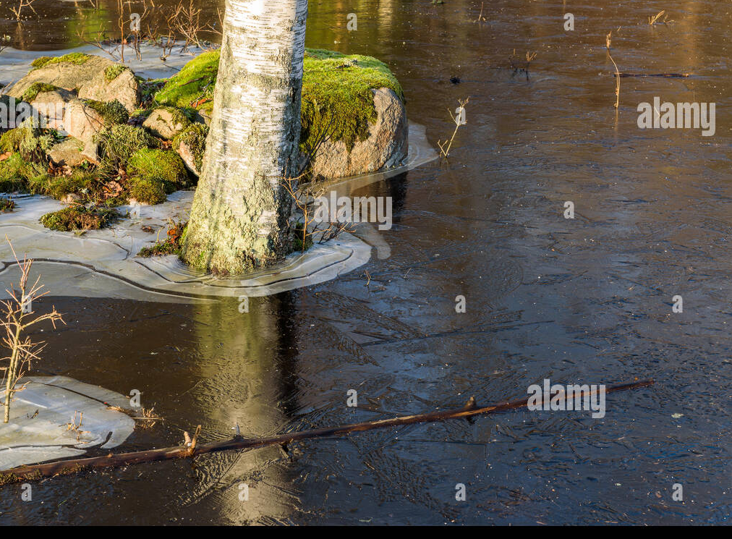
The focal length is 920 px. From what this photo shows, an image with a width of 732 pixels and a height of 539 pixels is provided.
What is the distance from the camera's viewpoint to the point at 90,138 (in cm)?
920

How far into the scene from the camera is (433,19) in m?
16.1

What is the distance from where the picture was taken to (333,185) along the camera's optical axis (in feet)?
30.0

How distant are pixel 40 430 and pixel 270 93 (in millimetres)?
3033

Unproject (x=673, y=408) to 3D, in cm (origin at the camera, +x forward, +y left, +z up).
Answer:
(553, -182, -82)

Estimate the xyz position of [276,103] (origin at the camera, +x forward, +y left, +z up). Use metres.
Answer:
(6.98, 0.68, 1.26)

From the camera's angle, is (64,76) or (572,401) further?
(64,76)

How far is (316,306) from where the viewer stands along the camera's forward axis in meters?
6.77

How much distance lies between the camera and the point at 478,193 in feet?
29.2

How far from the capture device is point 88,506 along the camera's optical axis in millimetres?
4601

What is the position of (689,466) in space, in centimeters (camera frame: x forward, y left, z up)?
(501, -174, -105)

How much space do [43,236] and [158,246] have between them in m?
1.04

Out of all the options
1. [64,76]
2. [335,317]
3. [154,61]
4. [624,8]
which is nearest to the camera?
[335,317]

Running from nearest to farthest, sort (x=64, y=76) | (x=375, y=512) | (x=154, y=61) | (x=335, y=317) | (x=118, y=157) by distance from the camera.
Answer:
(x=375, y=512), (x=335, y=317), (x=118, y=157), (x=64, y=76), (x=154, y=61)

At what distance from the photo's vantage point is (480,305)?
679cm

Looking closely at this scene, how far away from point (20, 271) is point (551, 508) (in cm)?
456

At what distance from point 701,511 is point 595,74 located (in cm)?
901

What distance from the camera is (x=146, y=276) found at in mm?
7160

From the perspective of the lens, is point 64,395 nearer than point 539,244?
Yes

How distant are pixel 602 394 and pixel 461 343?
3.40 feet

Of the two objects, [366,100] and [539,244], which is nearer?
[539,244]

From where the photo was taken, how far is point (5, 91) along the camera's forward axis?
36.4 ft

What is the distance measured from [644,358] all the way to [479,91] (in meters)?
6.71
